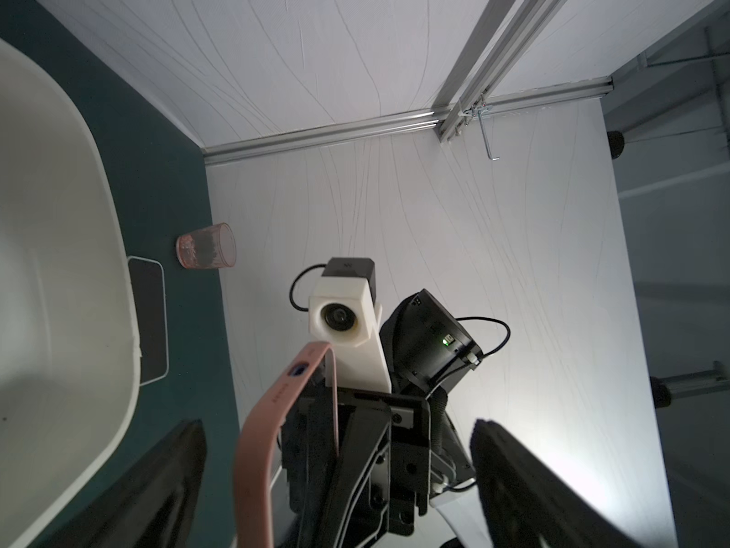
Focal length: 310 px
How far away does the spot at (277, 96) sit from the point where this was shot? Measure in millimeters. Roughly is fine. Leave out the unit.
541
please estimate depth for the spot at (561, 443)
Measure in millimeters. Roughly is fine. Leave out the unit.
732
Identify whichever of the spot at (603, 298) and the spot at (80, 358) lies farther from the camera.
spot at (603, 298)
